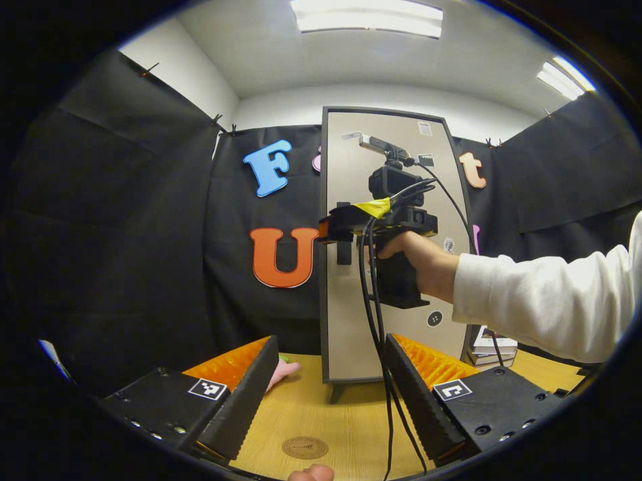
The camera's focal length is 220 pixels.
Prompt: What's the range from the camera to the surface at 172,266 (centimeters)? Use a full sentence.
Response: Looking through the camera, the surface at 172,266 is about 86.2 centimeters away.

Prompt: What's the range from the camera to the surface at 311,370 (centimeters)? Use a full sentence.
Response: Looking through the camera, the surface at 311,370 is about 64.3 centimeters away.

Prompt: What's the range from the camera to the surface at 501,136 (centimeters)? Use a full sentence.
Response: Looking through the camera, the surface at 501,136 is about 106.8 centimeters away.

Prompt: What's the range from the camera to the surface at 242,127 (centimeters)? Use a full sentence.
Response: Looking through the camera, the surface at 242,127 is about 150.2 centimeters away.

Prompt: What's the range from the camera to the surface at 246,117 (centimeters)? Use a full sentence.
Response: Looking through the camera, the surface at 246,117 is about 155.2 centimeters away.

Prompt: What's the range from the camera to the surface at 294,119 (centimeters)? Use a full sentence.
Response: Looking through the camera, the surface at 294,119 is about 147.4 centimeters away.

